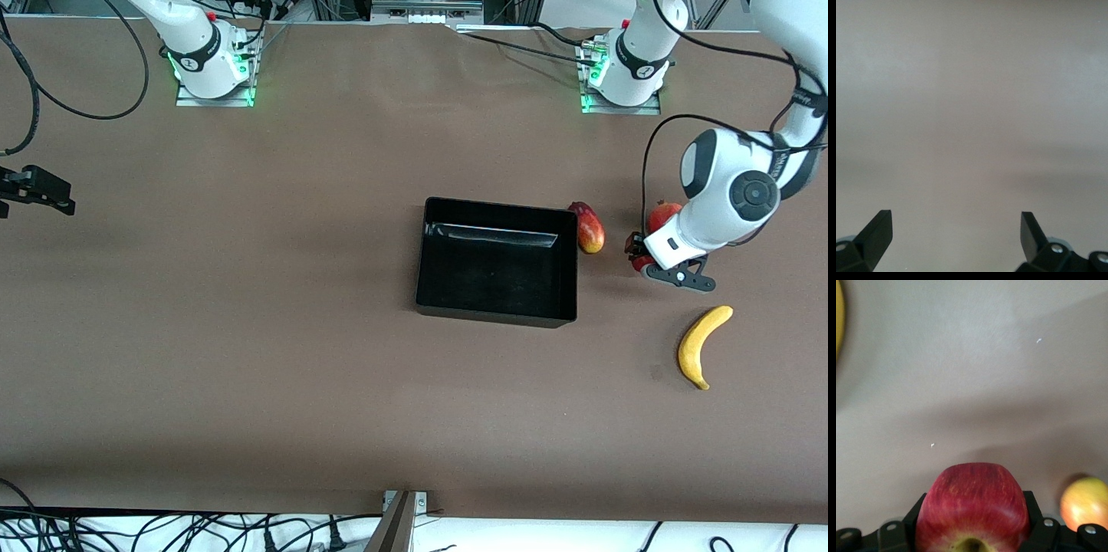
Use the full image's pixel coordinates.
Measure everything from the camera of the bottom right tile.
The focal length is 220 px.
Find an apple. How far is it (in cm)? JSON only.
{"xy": [972, 506], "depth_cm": 11.3}
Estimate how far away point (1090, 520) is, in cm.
19.3
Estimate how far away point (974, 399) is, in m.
0.213
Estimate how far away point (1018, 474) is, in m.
0.231
